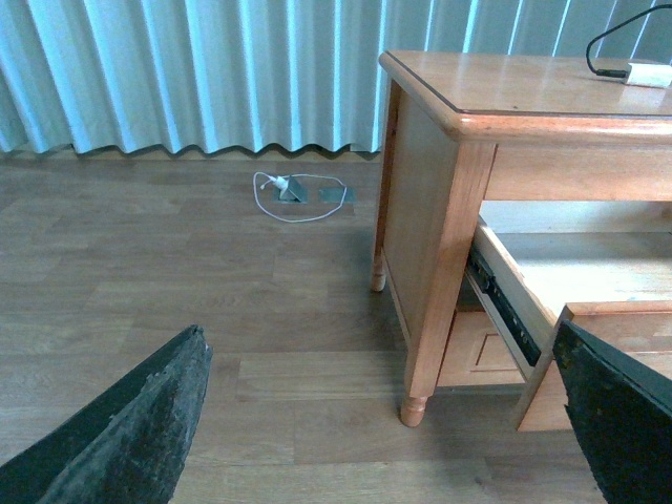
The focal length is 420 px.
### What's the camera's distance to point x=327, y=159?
approximately 1.717 m

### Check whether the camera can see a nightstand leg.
yes

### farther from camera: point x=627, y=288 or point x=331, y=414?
point x=331, y=414

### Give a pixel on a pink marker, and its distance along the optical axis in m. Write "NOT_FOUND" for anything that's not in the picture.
NOT_FOUND

